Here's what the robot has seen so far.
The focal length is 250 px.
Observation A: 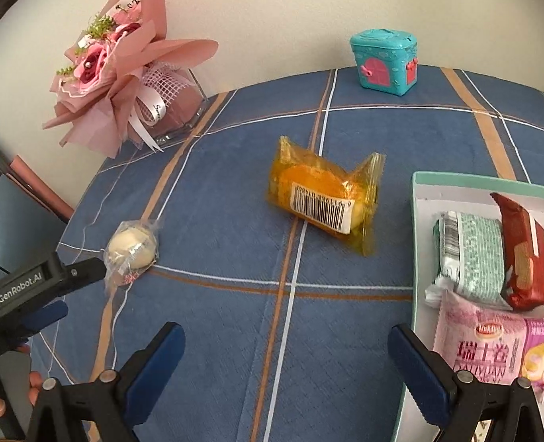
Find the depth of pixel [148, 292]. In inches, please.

9.0

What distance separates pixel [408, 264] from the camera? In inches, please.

6.1

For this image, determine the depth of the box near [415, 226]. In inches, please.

5.4

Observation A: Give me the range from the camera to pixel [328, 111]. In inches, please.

11.1

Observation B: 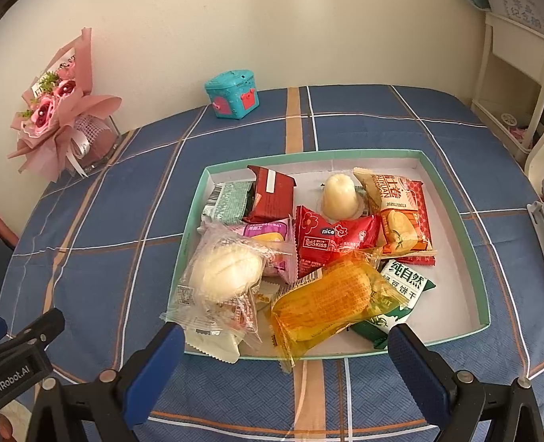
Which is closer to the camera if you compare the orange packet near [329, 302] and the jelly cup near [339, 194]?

orange packet

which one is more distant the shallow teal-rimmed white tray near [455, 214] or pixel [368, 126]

pixel [368, 126]

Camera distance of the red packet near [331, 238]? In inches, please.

7.5

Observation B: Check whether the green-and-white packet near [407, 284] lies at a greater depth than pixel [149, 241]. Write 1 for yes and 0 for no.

0

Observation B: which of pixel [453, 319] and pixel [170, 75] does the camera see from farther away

pixel [170, 75]

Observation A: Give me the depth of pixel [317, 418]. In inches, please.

4.6

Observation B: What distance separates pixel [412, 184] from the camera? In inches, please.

9.9

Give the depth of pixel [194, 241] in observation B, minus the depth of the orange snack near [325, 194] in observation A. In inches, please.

4.0

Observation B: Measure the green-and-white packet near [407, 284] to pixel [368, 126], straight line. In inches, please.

10.9

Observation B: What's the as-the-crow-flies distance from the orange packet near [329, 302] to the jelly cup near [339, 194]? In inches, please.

3.9

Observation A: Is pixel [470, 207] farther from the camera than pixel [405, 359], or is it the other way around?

pixel [470, 207]

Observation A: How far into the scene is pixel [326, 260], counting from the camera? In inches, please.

7.1

